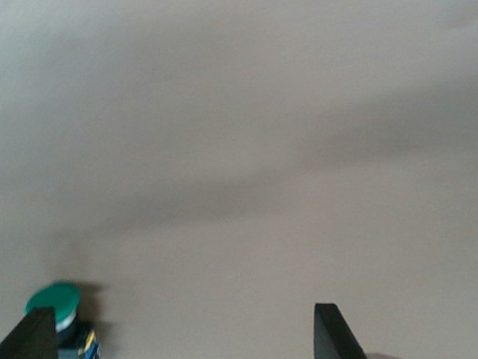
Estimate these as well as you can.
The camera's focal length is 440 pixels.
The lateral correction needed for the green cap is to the left.
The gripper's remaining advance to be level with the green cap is 15cm.
